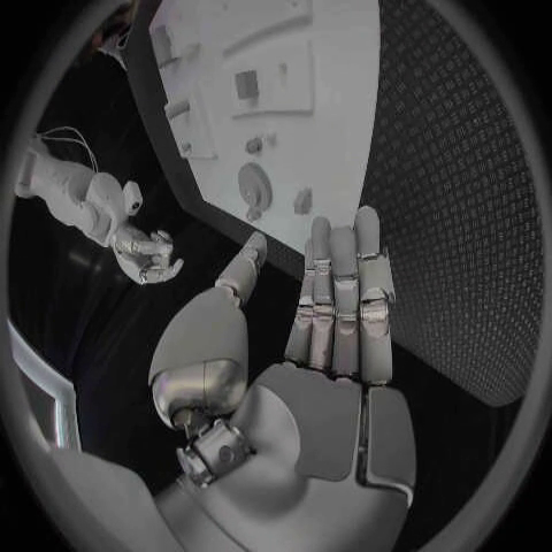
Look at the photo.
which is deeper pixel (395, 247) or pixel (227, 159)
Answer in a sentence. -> When pixel (395, 247) and pixel (227, 159) are compared by camera distance, the farther is pixel (227, 159).
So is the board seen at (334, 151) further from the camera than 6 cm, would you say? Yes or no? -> Yes.
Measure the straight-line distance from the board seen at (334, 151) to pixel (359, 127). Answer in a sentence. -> In the real scene, the board seen at (334, 151) and pixel (359, 127) are separated by 3.0 cm, point to point.
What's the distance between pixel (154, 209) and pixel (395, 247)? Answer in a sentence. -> The real-world distance between pixel (154, 209) and pixel (395, 247) is approximately 127.3 cm.
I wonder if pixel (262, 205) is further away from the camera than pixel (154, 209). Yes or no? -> No.
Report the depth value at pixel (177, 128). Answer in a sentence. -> From where the picture was taken, pixel (177, 128) is about 21.5 cm away.
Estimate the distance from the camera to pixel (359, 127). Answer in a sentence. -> The distance from the camera to pixel (359, 127) comes out to 9.1 cm.
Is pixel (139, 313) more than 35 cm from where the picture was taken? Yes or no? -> Yes.
